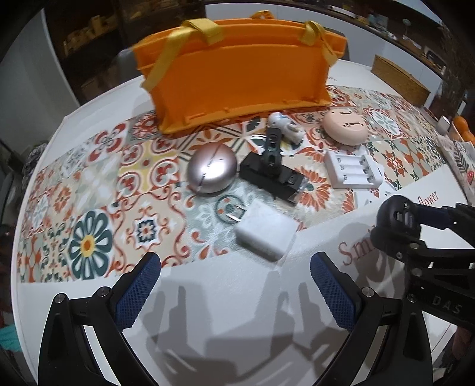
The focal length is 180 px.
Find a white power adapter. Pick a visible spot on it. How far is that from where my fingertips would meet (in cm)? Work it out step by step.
Where the fingertips would meet: pixel (234, 249), depth ≈ 13.1 cm
White power adapter: pixel (263, 229), depth ≈ 14.8 cm
Ahead = object depth - fingertip depth = 14.8 - 13.1 = 1.7 cm
Right of the fingertips ≈ 2.3 cm
Down from the fingertips ≈ -1.2 cm
Distance = sqrt(ahead^2 + right^2 + down^2) = sqrt(1.7^2 + 2.3^2 + (-1.2)^2) = 3.1 cm
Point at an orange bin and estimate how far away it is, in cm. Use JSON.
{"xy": [259, 66], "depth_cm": 18.5}
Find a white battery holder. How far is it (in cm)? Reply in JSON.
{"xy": [353, 172], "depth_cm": 19.1}
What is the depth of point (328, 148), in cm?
22.1
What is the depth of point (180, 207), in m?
0.187
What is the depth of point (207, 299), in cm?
14.2
